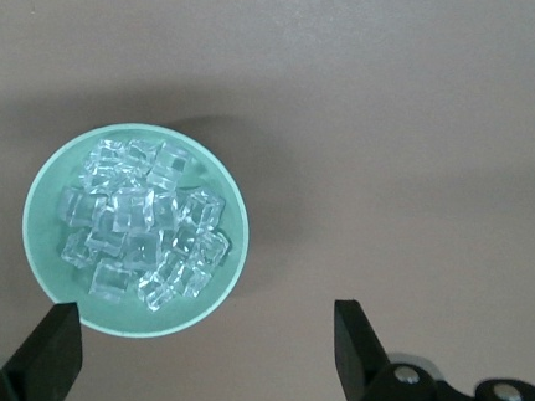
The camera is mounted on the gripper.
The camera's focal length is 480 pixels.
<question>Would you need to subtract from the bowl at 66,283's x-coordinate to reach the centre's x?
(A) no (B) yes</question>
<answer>A</answer>
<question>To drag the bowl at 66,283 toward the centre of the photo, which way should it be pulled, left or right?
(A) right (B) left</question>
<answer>A</answer>
